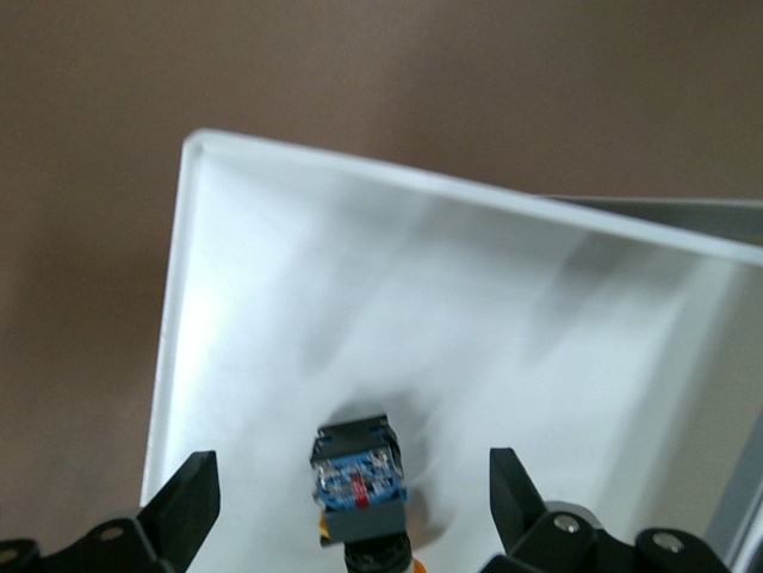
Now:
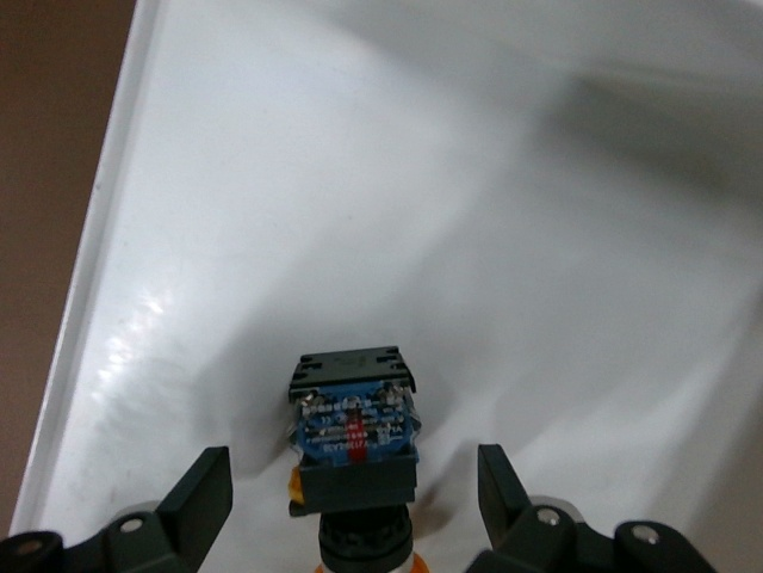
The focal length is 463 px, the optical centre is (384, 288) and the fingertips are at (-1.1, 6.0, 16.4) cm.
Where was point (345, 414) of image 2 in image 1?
[349, 476]
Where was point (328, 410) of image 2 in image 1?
[337, 474]
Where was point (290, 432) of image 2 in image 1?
[313, 491]
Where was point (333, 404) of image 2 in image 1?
[340, 470]
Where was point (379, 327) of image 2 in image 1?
[372, 400]
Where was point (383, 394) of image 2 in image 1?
[374, 459]
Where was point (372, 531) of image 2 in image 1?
[379, 552]
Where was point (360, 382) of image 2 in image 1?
[357, 453]
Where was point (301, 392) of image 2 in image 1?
[318, 462]
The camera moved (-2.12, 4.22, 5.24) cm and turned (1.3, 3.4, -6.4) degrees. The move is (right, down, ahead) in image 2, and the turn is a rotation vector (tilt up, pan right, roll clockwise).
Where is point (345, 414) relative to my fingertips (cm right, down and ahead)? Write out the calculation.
In image 1: (349, 476)
Lens distortion: small
With the camera's turn undone = (349, 476) rotated by (-1.3, -3.4, 6.4) degrees = (299, 483)
Shift in y = 483 - 414 = 69 px
Pixels from centre = 483 - 288 = 195 px
Depth = (focal length · move down - pixels from centre · move ahead) / shift = (463 · 4.22 - 195 · 5.24) / 69 = (1953.86 - 1021.8) / 69 = 932.06 / 69 = 13.5 cm
Right of the camera = (x - centre x) · depth / focal length = (345 - 384) · 13.5 / 463 = -1.1 cm
Down from the camera = (y - centre y) · depth / focal length = (414 - 288) · 13.5 / 463 = 3.7 cm
From the fingertips = (right, down, depth) - fingertips = (-1.1, 3.7, 13.5) - (-1.1, 6.0, 16.4) = (0.0, -2.3, -2.9) cm
Between the fingers? no
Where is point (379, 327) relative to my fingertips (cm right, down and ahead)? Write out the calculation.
In image 1: (372, 400)
Lens distortion: small
With the camera's turn undone = (372, 400) rotated by (-1.3, -3.4, 6.4) degrees = (331, 408)
Shift in y = 408 - 327 = 81 px
Pixels from centre = 408 - 288 = 120 px
Depth = (focal length · move down - pixels from centre · move ahead) / shift = (463 · 4.22 - 120 · 5.24) / 81 = (1953.86 - 628.8) / 81 = 1325.06 / 81 = 16.4 cm
Right of the camera = (x - centre x) · depth / focal length = (379 - 384) · 16.4 / 463 = -0.2 cm
Down from the camera = (y - centre y) · depth / focal length = (327 - 288) · 16.4 / 463 = 1.4 cm
From the fingertips = (right, down, depth) - fingertips = (-0.2, 1.4, 16.4) - (-1.1, 6.0, 16.4) = (0.9, -4.6, 0.0) cm
Between the fingers? no
